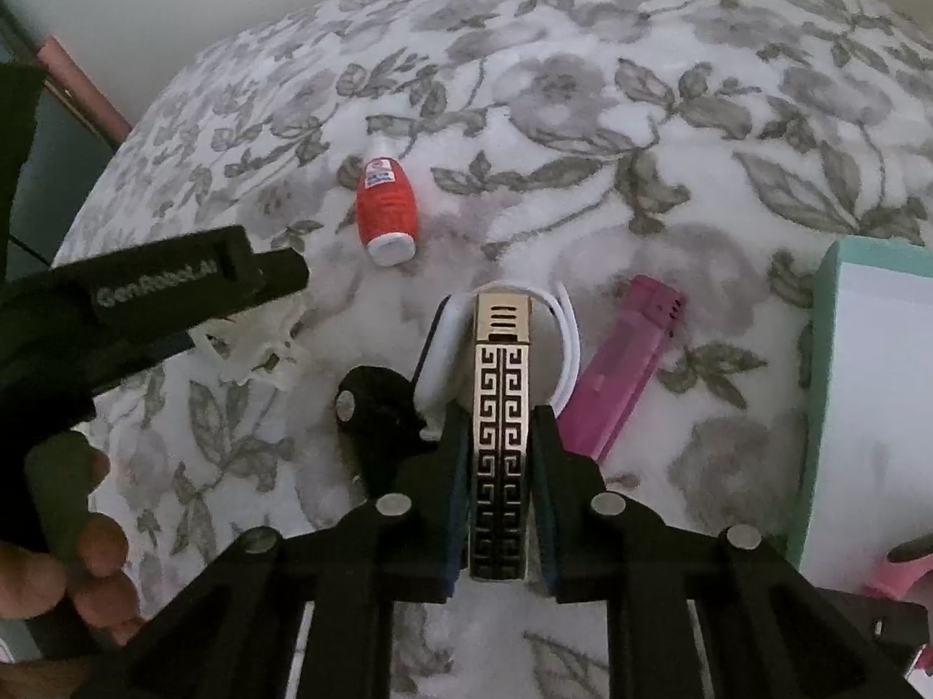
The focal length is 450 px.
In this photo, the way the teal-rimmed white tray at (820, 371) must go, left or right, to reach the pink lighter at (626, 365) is left.
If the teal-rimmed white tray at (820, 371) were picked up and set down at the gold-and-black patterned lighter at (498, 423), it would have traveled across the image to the left.
